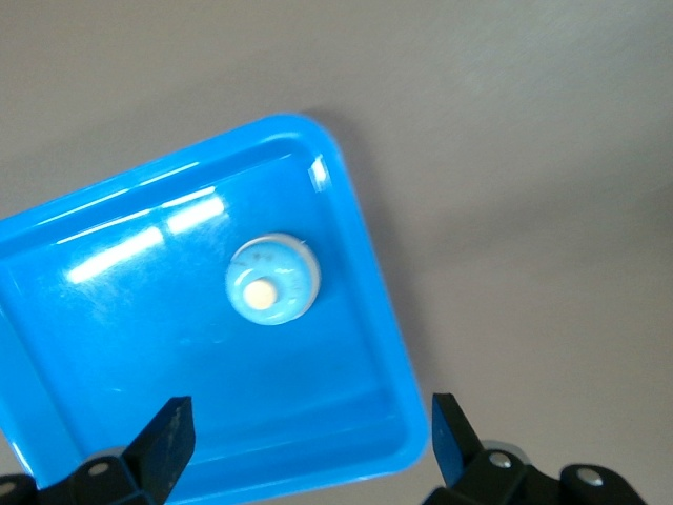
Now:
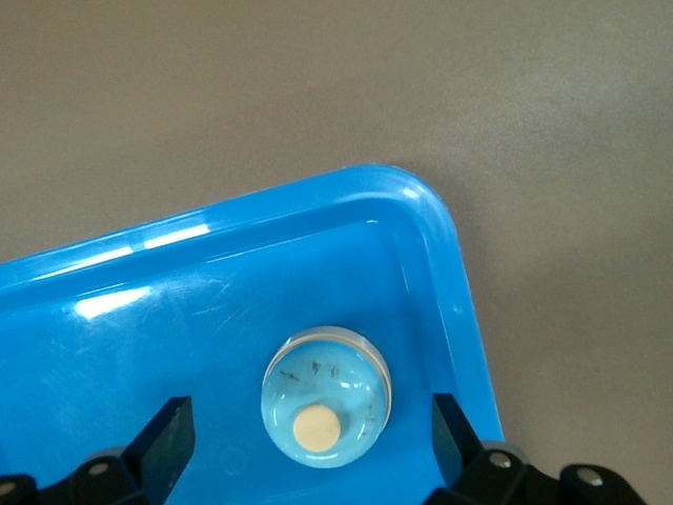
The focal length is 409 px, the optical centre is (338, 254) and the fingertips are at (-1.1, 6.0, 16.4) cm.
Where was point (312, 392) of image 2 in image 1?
[256, 273]
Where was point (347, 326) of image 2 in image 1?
[283, 231]
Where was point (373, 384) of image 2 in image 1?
[298, 265]
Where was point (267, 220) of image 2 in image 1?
[218, 158]
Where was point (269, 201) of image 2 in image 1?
[215, 145]
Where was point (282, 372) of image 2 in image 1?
[235, 263]
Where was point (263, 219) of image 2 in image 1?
[212, 158]
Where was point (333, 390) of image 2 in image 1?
[270, 270]
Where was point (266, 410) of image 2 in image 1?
[228, 288]
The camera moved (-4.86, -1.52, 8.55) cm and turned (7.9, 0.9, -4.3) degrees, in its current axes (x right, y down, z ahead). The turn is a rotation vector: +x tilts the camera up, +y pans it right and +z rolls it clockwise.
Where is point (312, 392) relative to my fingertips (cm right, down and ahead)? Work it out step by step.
Same point in image 1: (256, 273)
Lens distortion: small
Corrected for the turn = (256, 273) rotated by (-7.9, -0.9, 4.3) degrees = (245, 324)
Shift in y = 324 - 392 = -68 px
Pixels from centre = 324 - 254 = 70 px
Depth = (focal length * move down - pixels from centre * move ahead) / shift = (409 * (-1.52) - 70 * 8.55) / (-68) = (-621.68 - 598.5) / (-68) = -1220.18 / (-68) = 17.9 cm
Right of the camera = (x - centre x) * depth / focal length = (312 - 338) * 17.9 / 409 = -1.1 cm
Down from the camera = (y - centre y) * depth / focal length = (392 - 254) * 17.9 / 409 = 6.0 cm
Offset = (right, down, depth) - fingertips = (-1.1, 6.0, 17.9) - (-1.1, 6.0, 16.4) = (0.0, 0.0, 1.5) cm
Between the fingers? maybe
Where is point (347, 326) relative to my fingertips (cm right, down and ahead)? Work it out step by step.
Same point in image 1: (283, 231)
Lens distortion: small
Corrected for the turn = (283, 231) rotated by (-7.9, -0.9, 4.3) degrees = (276, 283)
Shift in x = 276 - 347 = -71 px
Pixels from centre = 276 - 338 = -62 px
Depth = (focal length * move right - pixels from centre * move ahead) / shift = (409 * (-4.86) - (-62) * 8.55) / (-71) = (-1987.74 - (-530.1)) / (-71) = -1457.64 / (-71) = 20.5 cm
Right of the camera = (x - centre x) * depth / focal length = (347 - 338) * 20.5 / 409 = 0.5 cm
Down from the camera = (y - centre y) * depth / focal length = (326 - 254) * 20.5 / 409 = 3.6 cm
Offset = (right, down, depth) - fingertips = (0.5, 3.6, 20.5) - (-1.1, 6.0, 16.4) = (1.6, -2.4, 4.1) cm
Between the fingers? no
